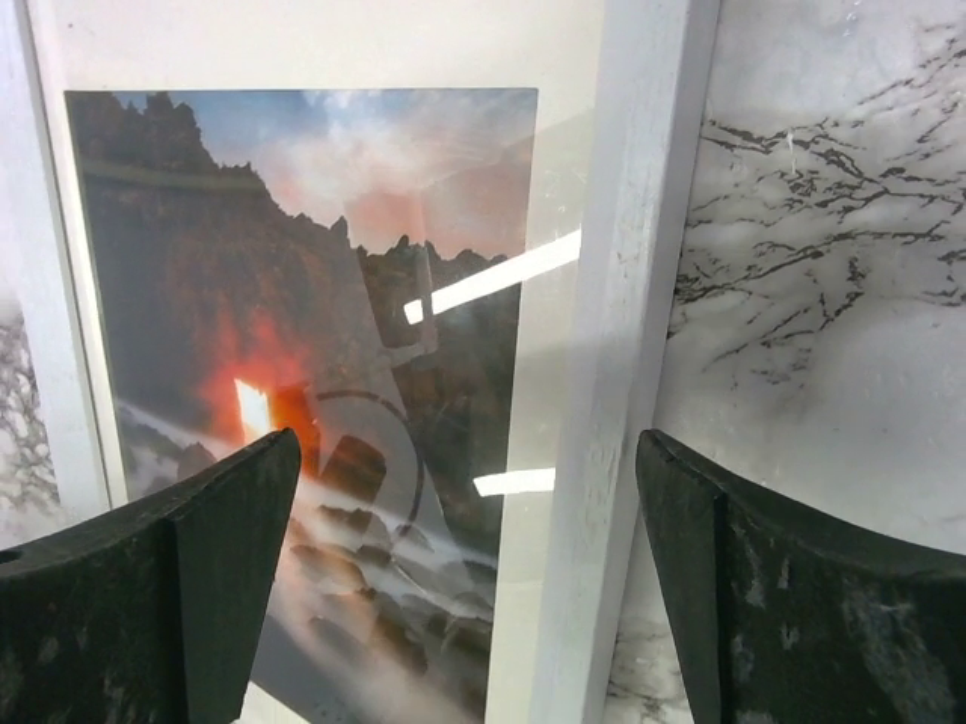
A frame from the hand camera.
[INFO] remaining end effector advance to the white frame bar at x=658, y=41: 7.5 cm
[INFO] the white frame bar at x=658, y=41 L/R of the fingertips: Right
